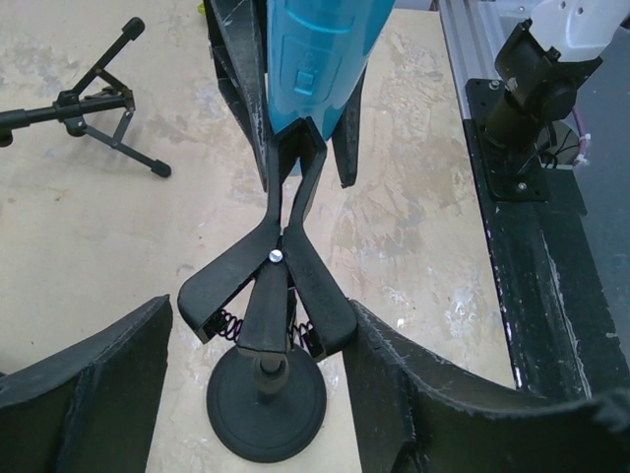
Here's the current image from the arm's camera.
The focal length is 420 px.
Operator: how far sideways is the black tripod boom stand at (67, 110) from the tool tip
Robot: left by 8.5 inches
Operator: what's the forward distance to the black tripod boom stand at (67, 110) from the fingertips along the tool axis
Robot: 12.6 inches
